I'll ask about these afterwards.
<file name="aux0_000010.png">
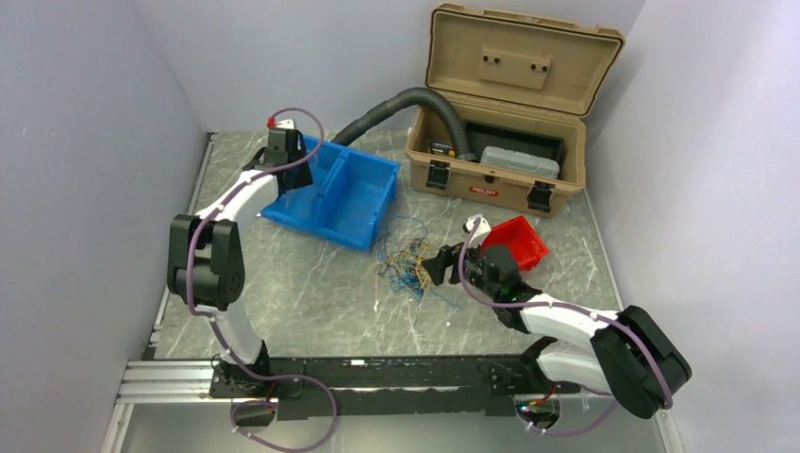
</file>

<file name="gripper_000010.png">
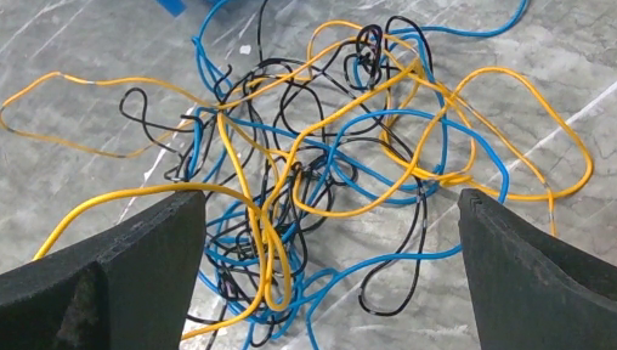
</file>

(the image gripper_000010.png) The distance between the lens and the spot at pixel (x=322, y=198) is 24.2 centimeters.
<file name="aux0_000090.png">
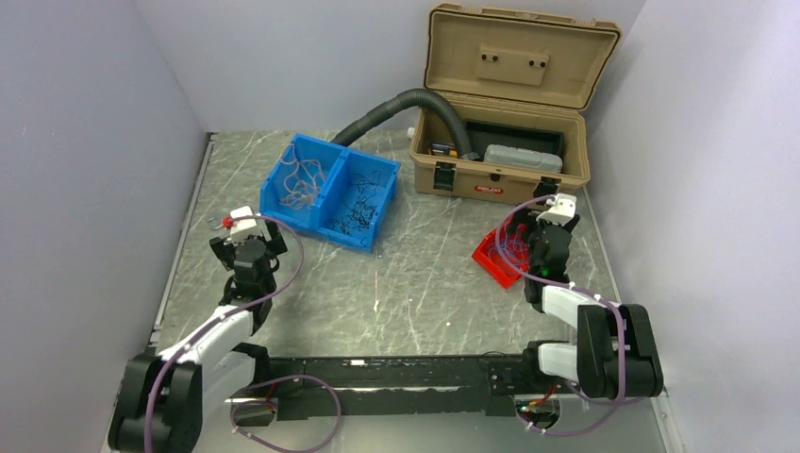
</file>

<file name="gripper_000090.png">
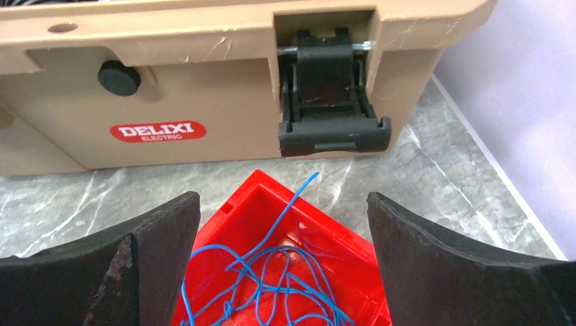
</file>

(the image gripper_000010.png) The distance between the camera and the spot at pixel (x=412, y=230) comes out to 21.7 centimeters.
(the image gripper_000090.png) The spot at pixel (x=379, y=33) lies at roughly 14.4 centimeters from the camera.
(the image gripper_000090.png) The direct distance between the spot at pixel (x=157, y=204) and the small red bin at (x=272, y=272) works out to 13.1 centimeters.
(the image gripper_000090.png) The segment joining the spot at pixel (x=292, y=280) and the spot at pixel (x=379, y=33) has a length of 18.7 centimeters.
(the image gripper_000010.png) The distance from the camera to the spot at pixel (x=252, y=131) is 26.8 centimeters.
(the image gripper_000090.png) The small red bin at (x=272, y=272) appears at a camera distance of 23.8 centimeters.
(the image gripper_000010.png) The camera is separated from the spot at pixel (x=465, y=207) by 14.1 centimeters.
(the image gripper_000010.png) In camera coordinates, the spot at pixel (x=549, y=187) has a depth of 20.4 centimeters.
